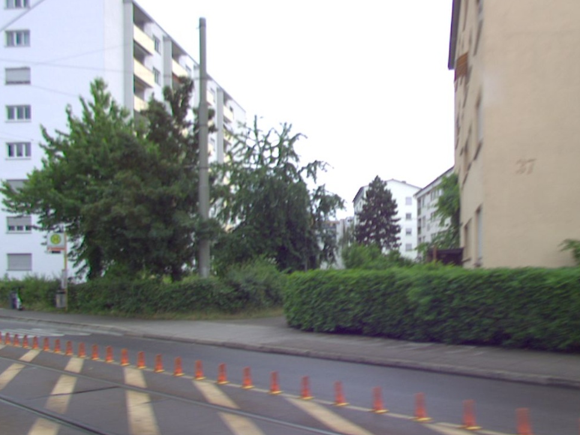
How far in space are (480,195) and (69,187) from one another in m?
20.5

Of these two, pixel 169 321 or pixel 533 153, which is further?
pixel 169 321

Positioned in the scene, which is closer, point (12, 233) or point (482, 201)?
point (482, 201)

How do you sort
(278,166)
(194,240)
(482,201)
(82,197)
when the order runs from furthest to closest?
(278,166) > (82,197) > (194,240) > (482,201)

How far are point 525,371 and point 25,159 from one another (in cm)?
4668

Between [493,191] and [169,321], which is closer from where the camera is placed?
[493,191]

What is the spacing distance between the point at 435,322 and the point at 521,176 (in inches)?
142

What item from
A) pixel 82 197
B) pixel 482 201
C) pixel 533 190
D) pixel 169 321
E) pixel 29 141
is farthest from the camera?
pixel 29 141

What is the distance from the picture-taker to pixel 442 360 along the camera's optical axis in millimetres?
10328

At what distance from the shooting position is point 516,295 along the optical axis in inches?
435

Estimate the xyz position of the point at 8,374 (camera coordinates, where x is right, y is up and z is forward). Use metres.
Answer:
(-4.58, -2.52, 10.13)

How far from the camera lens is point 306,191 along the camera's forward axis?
101ft

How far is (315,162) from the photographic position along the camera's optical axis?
33.2 m

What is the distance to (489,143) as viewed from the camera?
509 inches

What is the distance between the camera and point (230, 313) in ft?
74.4

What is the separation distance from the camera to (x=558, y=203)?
491 inches

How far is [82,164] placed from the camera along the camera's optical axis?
28.7 meters

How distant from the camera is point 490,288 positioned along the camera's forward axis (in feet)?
37.9

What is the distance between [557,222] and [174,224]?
1444 cm

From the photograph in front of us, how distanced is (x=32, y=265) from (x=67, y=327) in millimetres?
28805

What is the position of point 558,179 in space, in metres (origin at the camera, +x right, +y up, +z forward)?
(5.78, 0.80, 12.51)

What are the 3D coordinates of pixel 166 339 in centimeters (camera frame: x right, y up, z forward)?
(-332, -324, 1647)

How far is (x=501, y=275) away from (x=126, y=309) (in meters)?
15.8
